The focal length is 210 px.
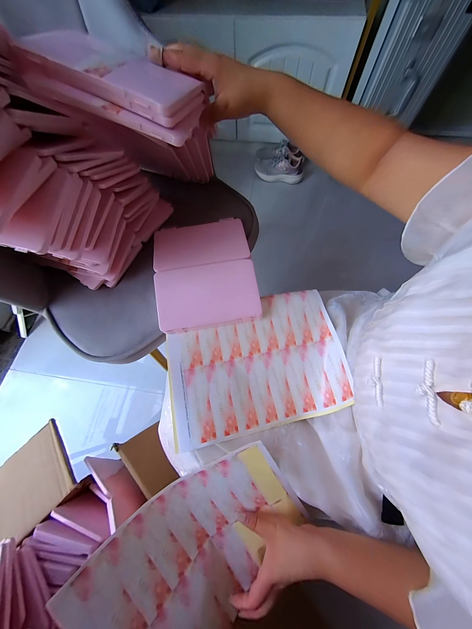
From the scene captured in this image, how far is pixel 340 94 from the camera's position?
41.50 inches

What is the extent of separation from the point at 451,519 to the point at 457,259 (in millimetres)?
203

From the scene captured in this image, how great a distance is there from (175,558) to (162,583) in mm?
26

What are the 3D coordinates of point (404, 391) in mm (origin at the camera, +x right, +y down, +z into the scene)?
(172, 79, 212)

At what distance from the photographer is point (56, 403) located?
0.808 meters

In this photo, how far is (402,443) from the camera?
19.9cm

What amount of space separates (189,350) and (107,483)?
10.89 inches

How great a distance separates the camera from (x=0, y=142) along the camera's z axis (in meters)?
0.206

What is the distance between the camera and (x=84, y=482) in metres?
0.369

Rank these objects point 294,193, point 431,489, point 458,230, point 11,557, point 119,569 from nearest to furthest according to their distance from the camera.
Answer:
point 431,489
point 458,230
point 119,569
point 11,557
point 294,193

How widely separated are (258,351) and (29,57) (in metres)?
0.449

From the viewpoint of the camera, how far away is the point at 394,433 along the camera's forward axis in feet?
0.681

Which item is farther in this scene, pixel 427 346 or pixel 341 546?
pixel 341 546

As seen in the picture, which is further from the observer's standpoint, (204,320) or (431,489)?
(204,320)

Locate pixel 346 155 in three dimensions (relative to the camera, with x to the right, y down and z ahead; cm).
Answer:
(16.1, -23.2, 30.5)

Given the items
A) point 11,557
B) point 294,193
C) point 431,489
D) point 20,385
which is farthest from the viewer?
point 294,193

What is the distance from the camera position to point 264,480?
307 millimetres

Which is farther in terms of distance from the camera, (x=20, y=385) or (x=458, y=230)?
(x=20, y=385)

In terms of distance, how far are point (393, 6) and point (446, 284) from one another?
1086mm

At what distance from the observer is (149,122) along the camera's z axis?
0.238 metres

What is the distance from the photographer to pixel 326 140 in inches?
11.92

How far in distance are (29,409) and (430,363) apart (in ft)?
3.720

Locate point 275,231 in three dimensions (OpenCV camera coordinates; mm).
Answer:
(256, -544, 1366)
